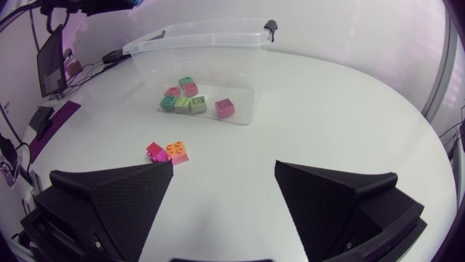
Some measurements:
Prompt: Do you know how wide the orange brick near (176,152) is? (Unit: millimetres) Just the number.
Response: 29

Prompt: Which one's nearer, the green brick near (197,101) or the orange brick near (176,152)?
Response: orange brick

Prompt: Estimate depth: the container. (Unit: millimetres) Just the number.
Response: 226

